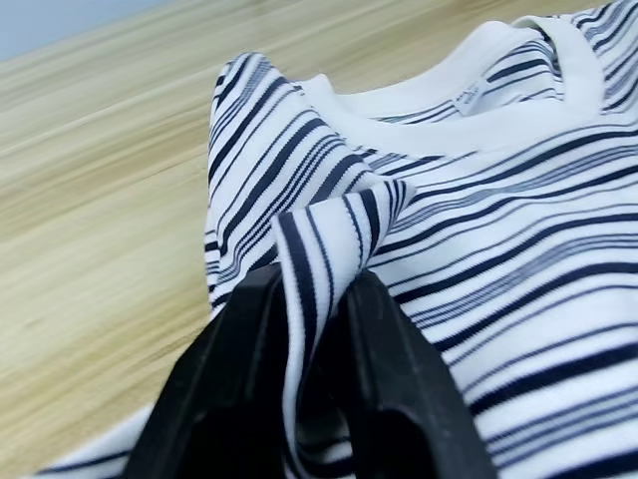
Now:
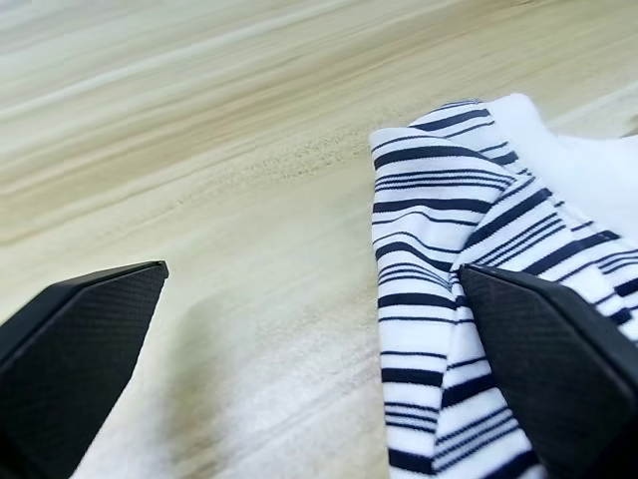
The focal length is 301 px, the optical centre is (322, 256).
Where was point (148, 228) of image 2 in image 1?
[178, 188]
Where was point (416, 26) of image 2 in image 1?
[383, 38]
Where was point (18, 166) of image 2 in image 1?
[64, 163]
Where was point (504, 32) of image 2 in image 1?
[454, 34]
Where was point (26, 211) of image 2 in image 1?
[76, 190]
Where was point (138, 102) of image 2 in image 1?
[160, 112]
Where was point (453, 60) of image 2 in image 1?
[413, 57]
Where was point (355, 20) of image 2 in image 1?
[333, 40]
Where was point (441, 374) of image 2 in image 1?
moved
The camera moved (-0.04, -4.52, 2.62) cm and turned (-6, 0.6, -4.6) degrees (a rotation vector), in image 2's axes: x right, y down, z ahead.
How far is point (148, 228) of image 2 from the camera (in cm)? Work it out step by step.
Match in image 1: (178, 188)
Lens distortion: small
With the camera's turn undone = (178, 188) rotated by (6, -0.6, 4.6) degrees = (177, 141)
Parallax in y = 141 - 228 = -87 px
Pixels from centre = 141 - 256 = -115 px
Depth = (focal length * move down - pixels from centre * move ahead) / parallax = (301 * (-4.52) - (-115) * 2.62) / (-87) = (-1360.52 - (-301.3)) / (-87) = -1059.22 / (-87) = 12.2 cm
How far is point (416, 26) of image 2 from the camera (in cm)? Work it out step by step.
Match in image 1: (383, 38)
Lens distortion: small
With the camera's turn undone = (383, 38) rotated by (6, -0.6, 4.6) degrees = (405, -7)
Parallax in y = -7 - 26 = -33 px
Pixels from centre = -7 - 256 = -263 px
Depth = (focal length * move down - pixels from centre * move ahead) / parallax = (301 * (-4.52) - (-263) * 2.62) / (-33) = (-1360.52 - (-689.06)) / (-33) = -671.46 / (-33) = 20.3 cm
